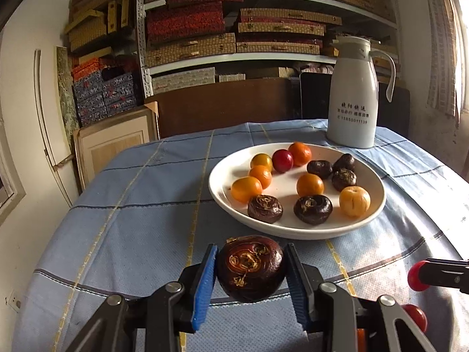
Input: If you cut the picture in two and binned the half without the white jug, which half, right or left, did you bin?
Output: left
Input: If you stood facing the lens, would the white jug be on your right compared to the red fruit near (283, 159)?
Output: no
